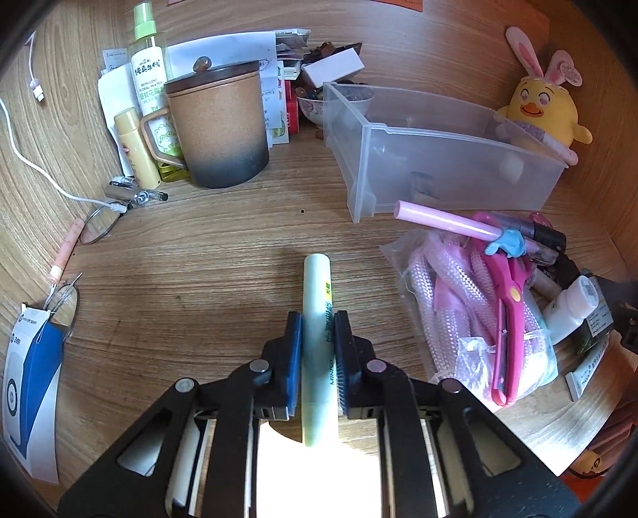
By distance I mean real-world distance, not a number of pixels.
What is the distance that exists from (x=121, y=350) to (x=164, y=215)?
0.433ft

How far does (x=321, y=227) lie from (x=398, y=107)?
205mm

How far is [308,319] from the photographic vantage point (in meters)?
0.11

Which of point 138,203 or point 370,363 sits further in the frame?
point 138,203

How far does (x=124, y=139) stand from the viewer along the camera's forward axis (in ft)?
0.56

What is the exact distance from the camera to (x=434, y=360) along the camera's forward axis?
0.11m

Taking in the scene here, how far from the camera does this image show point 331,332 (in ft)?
0.35

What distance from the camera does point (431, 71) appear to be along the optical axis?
287mm

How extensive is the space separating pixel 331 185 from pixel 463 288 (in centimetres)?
14.8

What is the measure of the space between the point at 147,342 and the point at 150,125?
0.659 ft

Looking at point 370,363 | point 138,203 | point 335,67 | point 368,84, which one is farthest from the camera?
point 368,84

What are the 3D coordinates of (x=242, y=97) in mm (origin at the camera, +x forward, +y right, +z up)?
(161, -62, 130)

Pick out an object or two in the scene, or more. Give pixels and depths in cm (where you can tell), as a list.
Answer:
- wooden desk (199, 271): 15.5 cm
- clear bin (438, 159)

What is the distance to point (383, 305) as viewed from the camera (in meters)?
0.14

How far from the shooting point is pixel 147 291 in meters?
0.14

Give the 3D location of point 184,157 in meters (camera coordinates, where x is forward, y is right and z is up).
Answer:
(0.195, -0.128, 0.096)

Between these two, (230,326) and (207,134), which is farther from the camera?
(207,134)

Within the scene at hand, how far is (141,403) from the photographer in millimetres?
93
